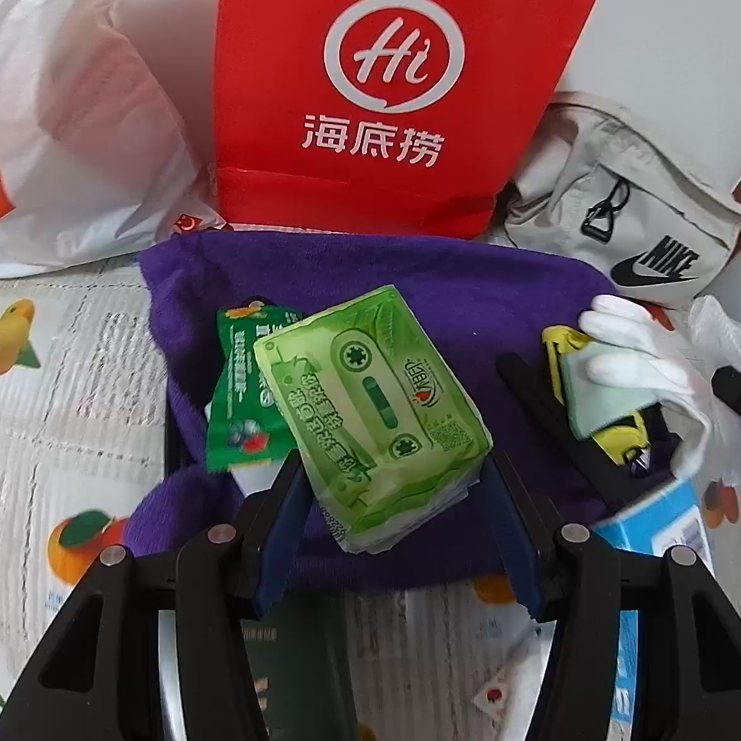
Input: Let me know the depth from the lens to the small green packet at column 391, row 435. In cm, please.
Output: 11.1
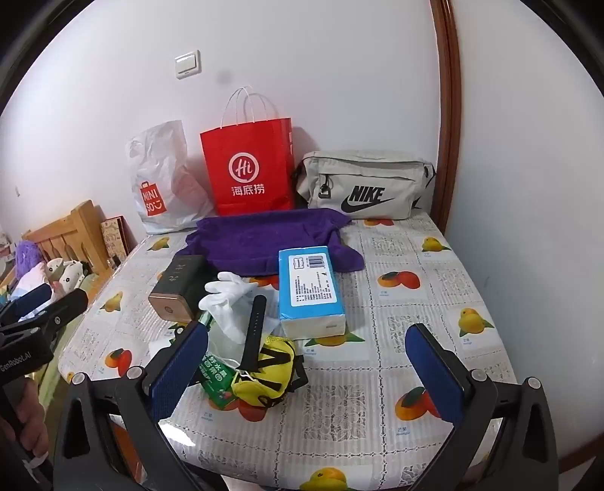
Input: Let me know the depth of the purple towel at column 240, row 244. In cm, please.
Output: 54.7
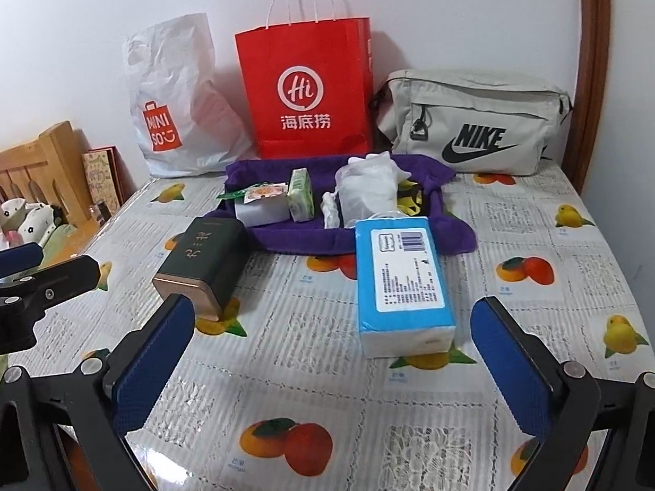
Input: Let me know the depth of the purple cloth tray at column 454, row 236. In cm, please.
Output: 40.9
